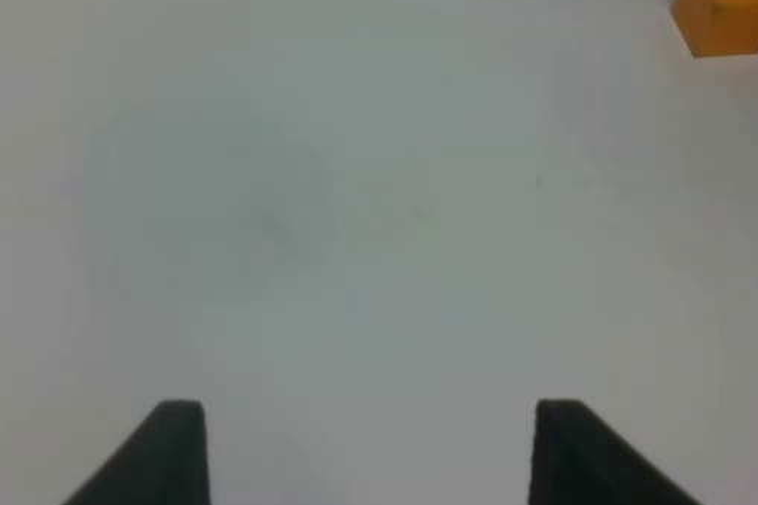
From the end effector fingertips to the orange cube it is 44.4 centimetres.
